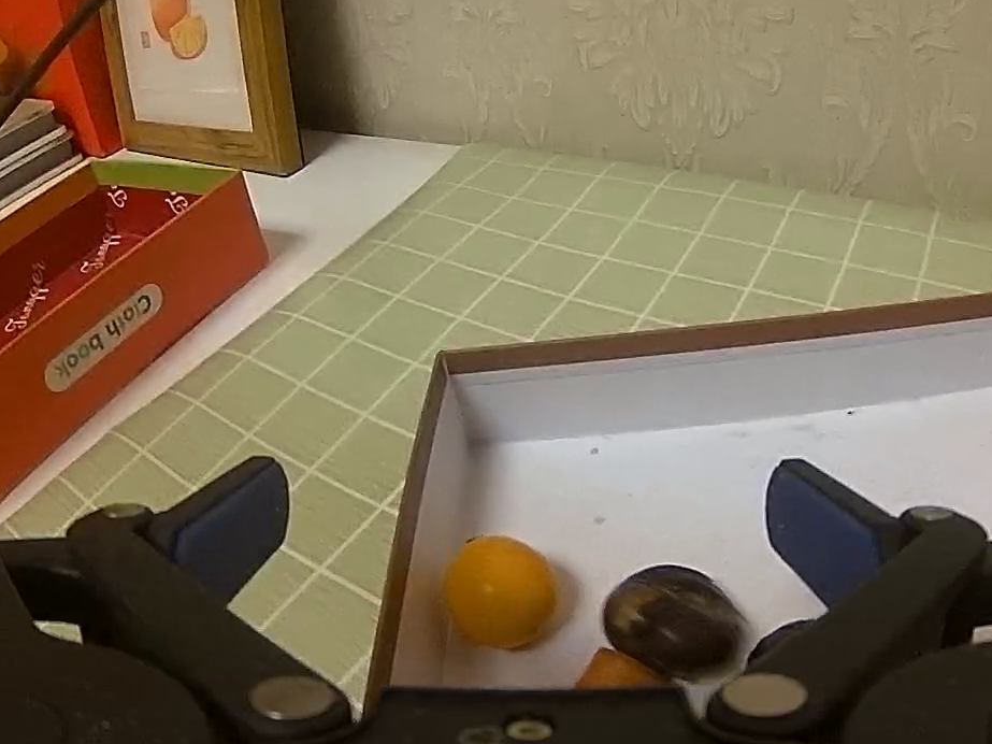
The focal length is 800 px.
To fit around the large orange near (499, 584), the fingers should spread 3 centimetres.
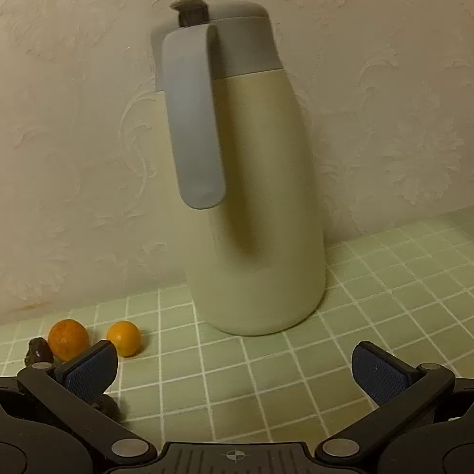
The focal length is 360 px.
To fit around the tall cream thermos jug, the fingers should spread 12 centimetres.
